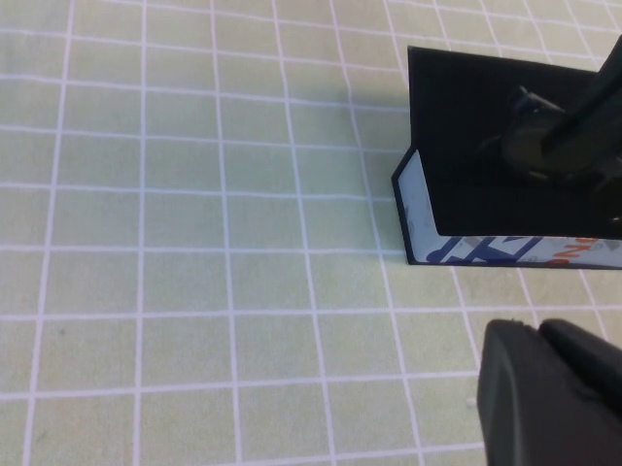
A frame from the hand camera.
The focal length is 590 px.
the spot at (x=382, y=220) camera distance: 15.1 inches
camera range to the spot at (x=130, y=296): 12.5 inches
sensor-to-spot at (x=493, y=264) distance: 15.2 inches
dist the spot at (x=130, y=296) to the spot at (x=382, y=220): 6.5 inches
